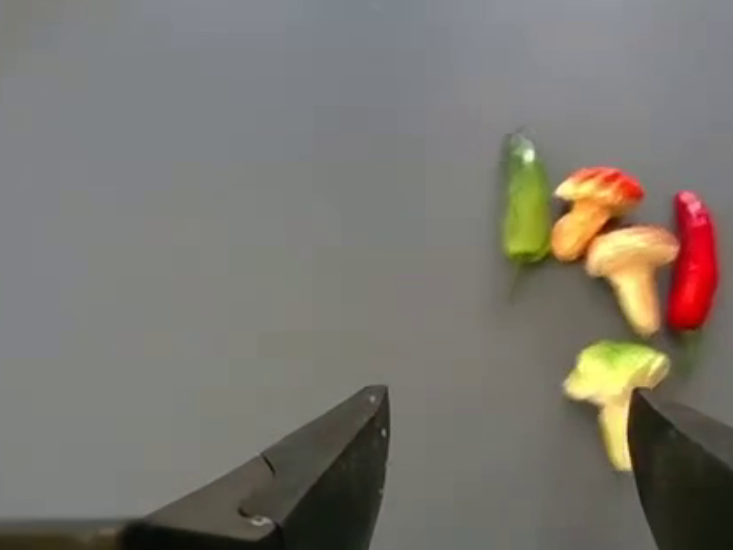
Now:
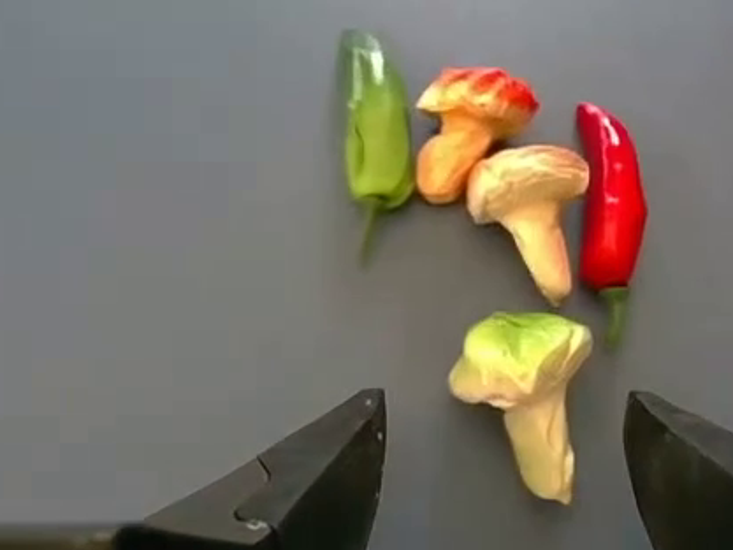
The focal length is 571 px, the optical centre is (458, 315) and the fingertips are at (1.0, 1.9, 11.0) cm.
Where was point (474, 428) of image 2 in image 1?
[578, 418]
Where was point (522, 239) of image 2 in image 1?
[622, 292]
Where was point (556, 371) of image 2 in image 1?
[641, 383]
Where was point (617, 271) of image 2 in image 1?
[693, 318]
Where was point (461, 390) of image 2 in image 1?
[570, 392]
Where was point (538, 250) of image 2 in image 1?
[635, 299]
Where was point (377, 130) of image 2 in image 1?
[526, 209]
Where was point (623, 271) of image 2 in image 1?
[697, 318]
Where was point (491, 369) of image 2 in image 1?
[594, 379]
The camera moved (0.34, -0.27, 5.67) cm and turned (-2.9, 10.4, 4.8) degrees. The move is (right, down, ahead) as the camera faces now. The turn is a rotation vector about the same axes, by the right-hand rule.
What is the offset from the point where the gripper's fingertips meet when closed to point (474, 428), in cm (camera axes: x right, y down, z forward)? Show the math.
Match in image 1: (578, 418)
Lens distortion: small
With the camera's turn undone = (578, 418) rotated by (2.9, -10.4, -4.8) degrees = (479, 381)
Parallax in y = 381 − 428 = -47 px
Pixels from centre = 381 − 315 = 66 px
Depth = (focal length × move down − pixels from centre × move ahead) ÷ parallax = (571 × (-0.27) − 66 × 5.67) ÷ (-47) = (-154.17 − 374.22) ÷ (-47) = -528.39 ÷ (-47) = 11.2 cm
Right of the camera = (x − centre x) × depth ÷ focal length = (474 − 458) × 11.2 ÷ 571 = 0.3 cm
Down from the camera = (y − centre y) × depth ÷ focal length = (428 − 315) × 11.2 ÷ 571 = 2.2 cm
Offset = (right, down, depth) − fingertips = (0.3, 2.2, 11.2) − (1.0, 1.9, 11.0) = (-0.7, 0.3, 0.2) cm
Is that point where the fingertips would close? yes
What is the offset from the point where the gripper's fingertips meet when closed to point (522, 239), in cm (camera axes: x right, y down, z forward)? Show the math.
Match in image 1: (622, 292)
Lens distortion: small
With the camera's turn undone = (622, 292) rotated by (2.9, -10.4, -4.8) degrees = (511, 255)
Parallax in y = 255 − 239 = 16 px
Pixels from centre = 255 − 315 = -60 px
Depth = (focal length × move down − pixels from centre × move ahead) ÷ parallax = (571 × (-0.27) − (-60) × 5.67) ÷ 16 = (-154.17 − (-340.2)) ÷ 16 = 186.03 ÷ 16 = 11.6 cm
Right of the camera = (x − centre x) × depth ÷ focal length = (522 − 458) × 11.6 ÷ 571 = 1.3 cm
Down from the camera = (y − centre y) × depth ÷ focal length = (239 − 315) × 11.6 ÷ 571 = -1.5 cm
Offset = (right, down, depth) − fingertips = (1.3, -1.5, 11.6) − (1.0, 1.9, 11.0) = (0.3, -3.4, 0.6) cm
Is that point where the fingertips would close? no
